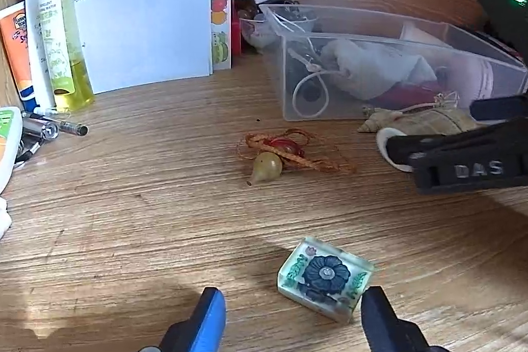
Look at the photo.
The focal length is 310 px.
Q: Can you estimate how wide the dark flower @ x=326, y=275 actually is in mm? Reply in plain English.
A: 17 mm
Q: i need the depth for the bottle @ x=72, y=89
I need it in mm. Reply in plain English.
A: The camera is 235 mm from the bottle @ x=72, y=89.
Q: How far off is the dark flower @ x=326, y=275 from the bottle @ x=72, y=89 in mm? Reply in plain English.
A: They're about 298 mm apart.
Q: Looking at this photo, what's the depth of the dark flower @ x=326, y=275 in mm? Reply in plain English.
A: The camera is 126 mm from the dark flower @ x=326, y=275.
